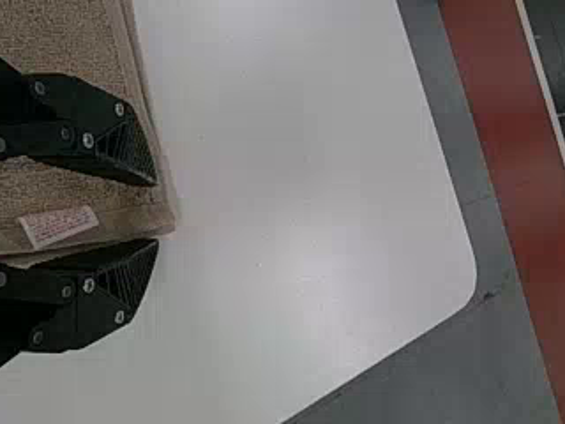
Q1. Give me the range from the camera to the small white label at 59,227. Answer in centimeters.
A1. 17.3 cm or so.

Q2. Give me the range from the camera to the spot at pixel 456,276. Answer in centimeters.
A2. 33.9 cm or so.

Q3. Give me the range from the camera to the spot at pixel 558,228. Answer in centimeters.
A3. 211.7 cm or so.

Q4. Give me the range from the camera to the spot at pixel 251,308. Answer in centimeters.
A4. 23.7 cm or so.

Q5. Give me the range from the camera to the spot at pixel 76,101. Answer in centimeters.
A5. 14.3 cm or so.

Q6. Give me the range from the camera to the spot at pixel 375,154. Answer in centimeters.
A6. 31.3 cm or so.

